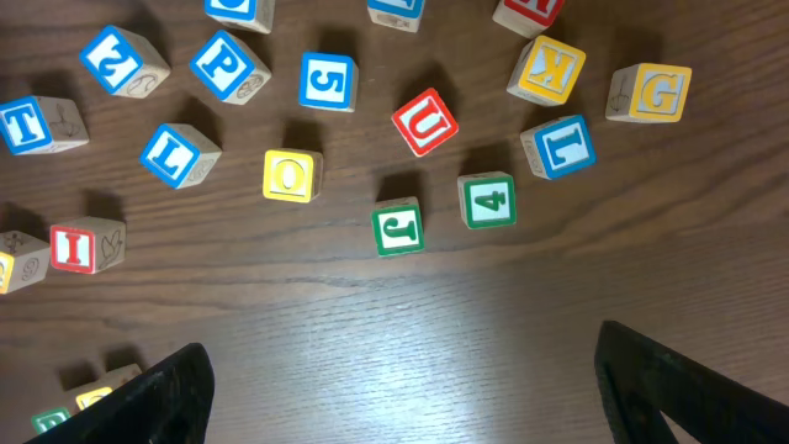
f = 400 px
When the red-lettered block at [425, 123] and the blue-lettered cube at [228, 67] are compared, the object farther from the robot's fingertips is the blue-lettered cube.
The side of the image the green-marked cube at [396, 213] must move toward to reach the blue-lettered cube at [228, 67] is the left.
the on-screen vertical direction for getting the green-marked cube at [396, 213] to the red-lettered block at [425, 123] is up
